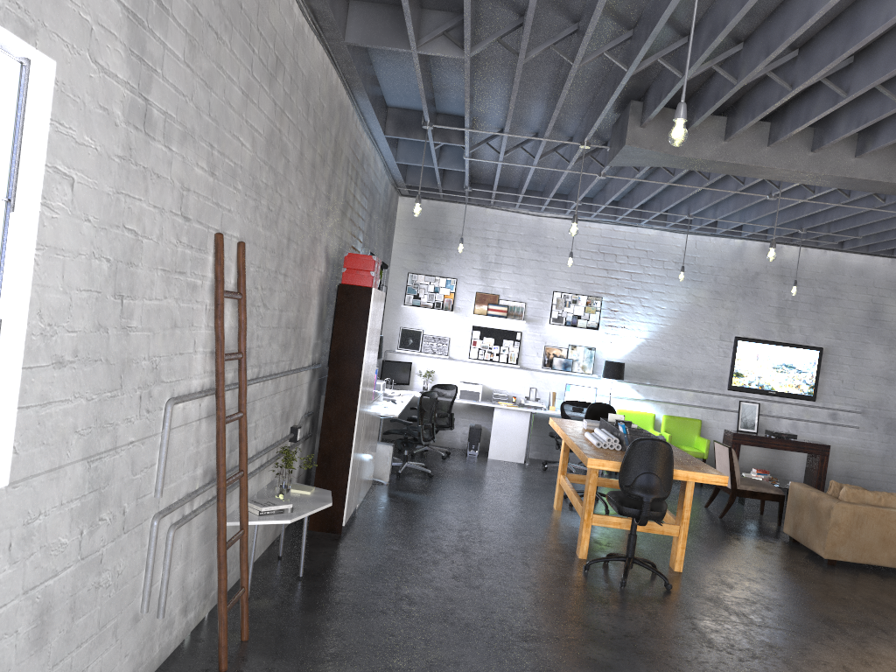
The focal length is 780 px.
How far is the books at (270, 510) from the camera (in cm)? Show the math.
Edge pixels: (248, 508), (292, 510)
Physical size ≈ 27.3 cm
Apparent size = sqrt((292 - 248)^2 + (510 - 508)^2) = 44 px
Distance = focal length * physical size / apparent size = 780 * 27.3 / 44 = 484.0 cm
